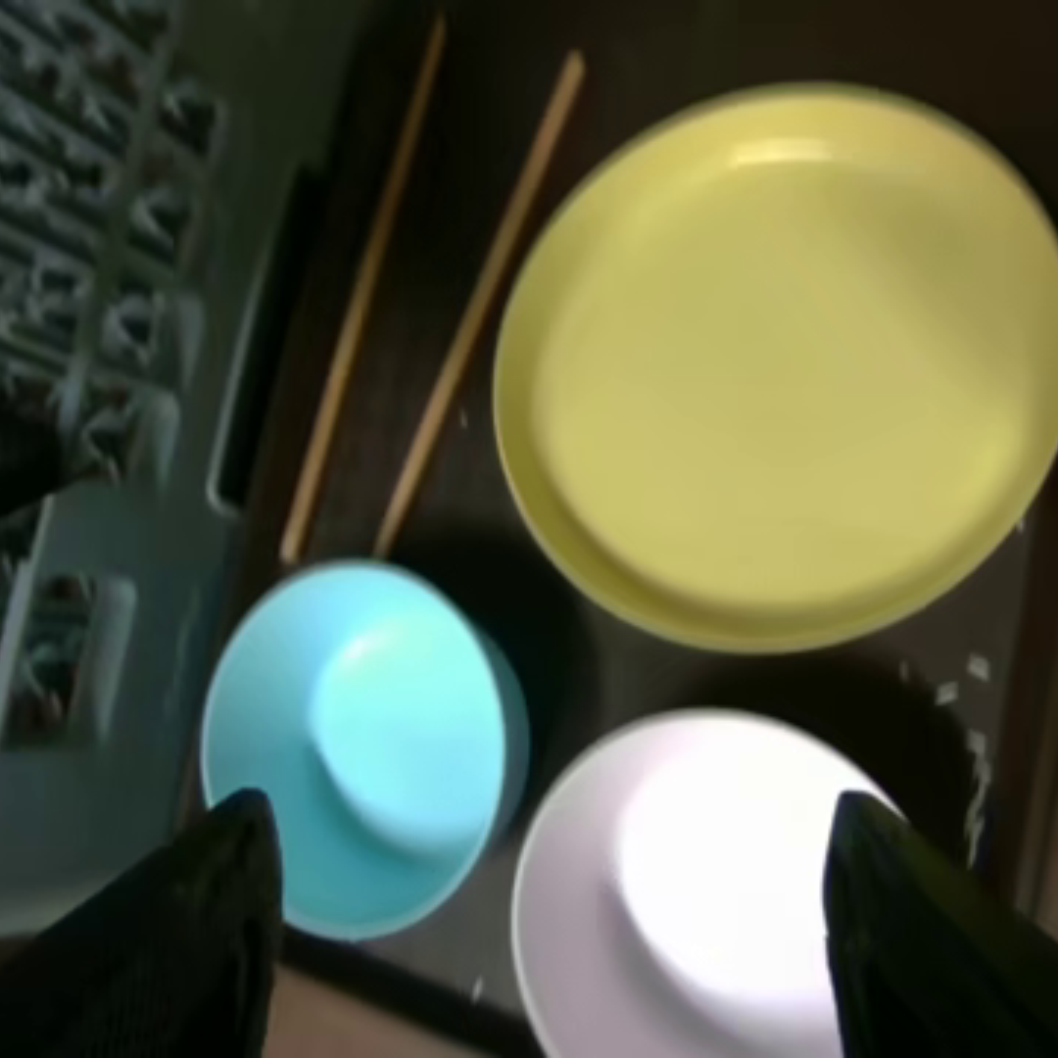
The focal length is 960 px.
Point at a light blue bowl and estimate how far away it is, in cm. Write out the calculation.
Location: (362, 718)
Edge pixels: (240, 632), (472, 865)
Apparent size = sqrt((472 - 240)^2 + (865 - 632)^2) = 329 px
Physical size: about 11.7 cm
Distance from the camera = focal length * physical size / apparent size = 960 * 11.7 / 329 = 34.1 cm
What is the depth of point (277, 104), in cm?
38.4
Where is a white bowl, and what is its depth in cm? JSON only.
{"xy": [671, 877], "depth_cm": 30.6}
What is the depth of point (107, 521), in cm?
34.1
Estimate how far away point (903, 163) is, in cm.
30.9
